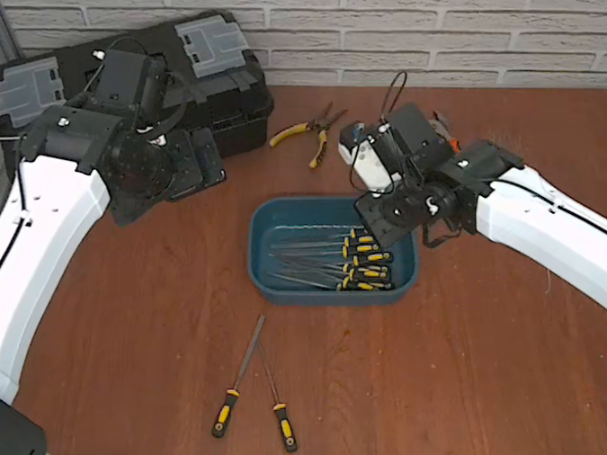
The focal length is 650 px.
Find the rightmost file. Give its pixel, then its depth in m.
(357, 264), 0.981 m
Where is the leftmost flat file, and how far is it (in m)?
(222, 420), 0.838 m
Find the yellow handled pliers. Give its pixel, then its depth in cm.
(322, 121), 116.9 cm
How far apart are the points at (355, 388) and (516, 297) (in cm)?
28.0
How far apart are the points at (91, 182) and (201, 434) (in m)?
0.474
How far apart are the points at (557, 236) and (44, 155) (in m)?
0.424
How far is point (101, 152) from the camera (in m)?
0.520
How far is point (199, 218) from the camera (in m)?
1.048
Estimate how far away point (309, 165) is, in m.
1.106
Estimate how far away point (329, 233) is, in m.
1.026
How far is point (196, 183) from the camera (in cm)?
70.3
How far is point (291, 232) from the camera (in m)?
1.027
